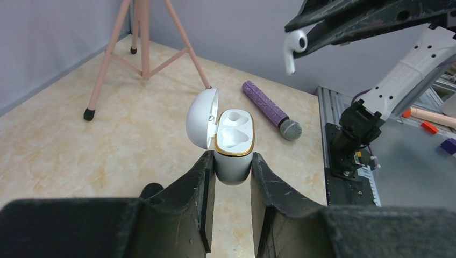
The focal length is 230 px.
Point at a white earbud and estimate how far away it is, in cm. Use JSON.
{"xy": [292, 44], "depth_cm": 16.4}
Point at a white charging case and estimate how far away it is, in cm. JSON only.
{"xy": [232, 133], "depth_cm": 13.1}
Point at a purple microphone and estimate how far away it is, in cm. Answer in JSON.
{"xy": [290, 127], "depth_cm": 59.5}
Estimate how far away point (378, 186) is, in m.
0.568
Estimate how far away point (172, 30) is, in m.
0.835
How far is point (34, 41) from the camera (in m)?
0.531
